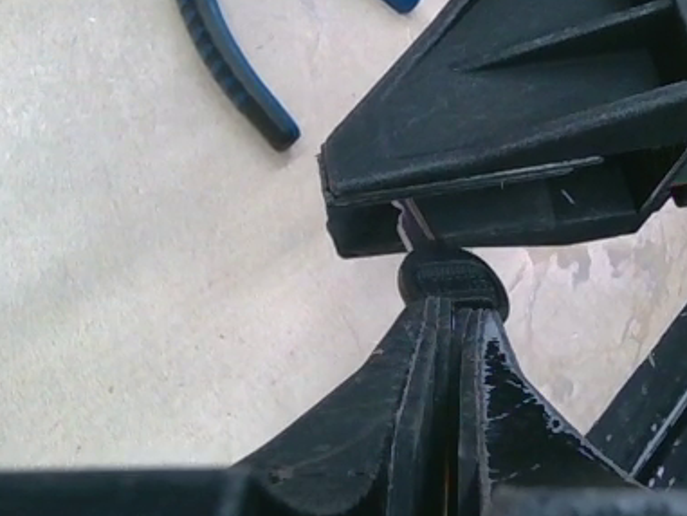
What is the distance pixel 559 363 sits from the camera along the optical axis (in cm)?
35.6

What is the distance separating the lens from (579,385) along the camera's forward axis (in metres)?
0.357

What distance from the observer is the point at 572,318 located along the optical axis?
0.366 m

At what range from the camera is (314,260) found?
0.320 m

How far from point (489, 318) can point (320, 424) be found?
0.158 feet

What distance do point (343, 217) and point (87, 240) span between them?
0.437ft

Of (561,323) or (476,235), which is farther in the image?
(561,323)

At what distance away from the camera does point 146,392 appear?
0.929ft

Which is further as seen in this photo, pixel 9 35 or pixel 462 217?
pixel 9 35

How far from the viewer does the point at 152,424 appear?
281mm

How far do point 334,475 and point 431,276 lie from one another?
0.280ft

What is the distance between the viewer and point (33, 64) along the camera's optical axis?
29.9 cm

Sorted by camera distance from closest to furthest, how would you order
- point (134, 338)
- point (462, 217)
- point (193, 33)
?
point (462, 217), point (134, 338), point (193, 33)

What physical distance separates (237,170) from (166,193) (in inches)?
1.15

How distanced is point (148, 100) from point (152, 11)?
3.9 cm

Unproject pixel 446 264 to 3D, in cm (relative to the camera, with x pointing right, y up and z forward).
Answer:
(2.1, -0.1, 15.7)

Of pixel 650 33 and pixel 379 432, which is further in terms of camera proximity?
pixel 650 33

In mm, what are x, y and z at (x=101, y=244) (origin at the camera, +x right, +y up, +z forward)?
(-82, 6, 291)

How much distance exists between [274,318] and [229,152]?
68 mm

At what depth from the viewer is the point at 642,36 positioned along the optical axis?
0.155 m

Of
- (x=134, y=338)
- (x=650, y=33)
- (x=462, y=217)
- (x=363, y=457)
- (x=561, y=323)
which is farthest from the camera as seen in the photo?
(x=561, y=323)

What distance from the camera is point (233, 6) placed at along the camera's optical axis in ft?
1.109

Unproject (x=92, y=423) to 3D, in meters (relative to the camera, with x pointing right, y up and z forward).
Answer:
(-0.078, -0.052, 0.274)
